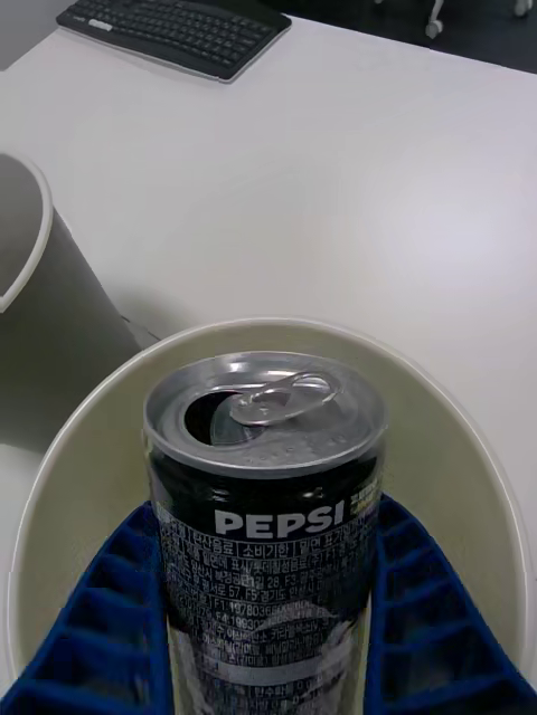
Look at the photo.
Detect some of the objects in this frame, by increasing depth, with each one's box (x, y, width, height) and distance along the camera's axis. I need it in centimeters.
- beige bin: [8, 320, 527, 355], 22.7 cm
- black keyboard: [57, 0, 234, 82], 70.6 cm

